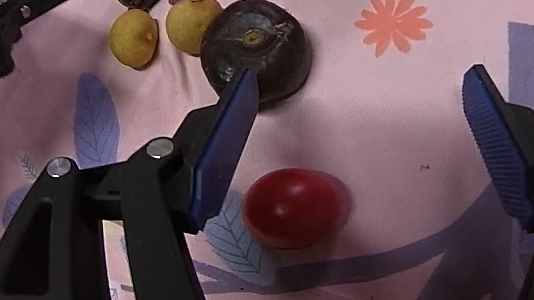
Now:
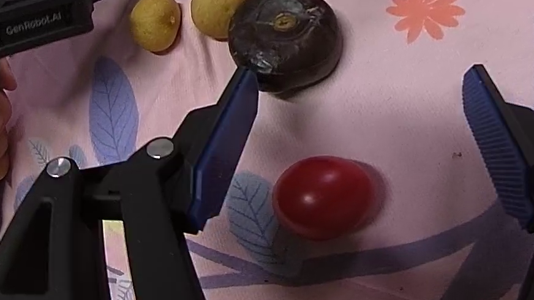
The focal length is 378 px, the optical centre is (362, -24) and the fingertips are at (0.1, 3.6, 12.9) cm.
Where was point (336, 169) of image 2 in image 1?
[303, 181]
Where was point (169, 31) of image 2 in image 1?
[147, 47]
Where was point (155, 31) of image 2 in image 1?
[133, 47]
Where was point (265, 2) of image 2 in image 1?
[234, 19]
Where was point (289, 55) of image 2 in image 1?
[256, 70]
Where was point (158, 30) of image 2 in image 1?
[135, 46]
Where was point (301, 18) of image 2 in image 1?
[269, 33]
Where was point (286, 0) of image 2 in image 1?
[255, 16]
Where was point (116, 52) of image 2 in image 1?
[98, 68]
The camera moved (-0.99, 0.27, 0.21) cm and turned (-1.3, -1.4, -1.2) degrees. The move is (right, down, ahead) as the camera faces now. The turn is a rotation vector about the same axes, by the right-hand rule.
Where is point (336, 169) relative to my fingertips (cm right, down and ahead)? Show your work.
Match in image 1: (303, 181)
Lens distortion: too large to triangulate
Depth ≈ 10.7 cm
Right of the camera ≈ -0.8 cm
Down from the camera ≈ 6.1 cm
Offset = (right, down, depth) − fingertips = (-0.8, 6.1, 10.7) − (0.1, 3.6, 12.9) = (-0.9, 2.5, -2.2) cm
Between the fingers? maybe
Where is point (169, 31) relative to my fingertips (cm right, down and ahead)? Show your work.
Match in image 1: (147, 47)
Lens distortion: too large to triangulate
Depth ≈ 15.9 cm
Right of the camera ≈ -9.0 cm
Down from the camera ≈ 2.6 cm
Offset = (right, down, depth) − fingertips = (-9.0, 2.6, 15.9) − (0.1, 3.6, 12.9) = (-9.1, -1.0, 3.0) cm
Between the fingers? no
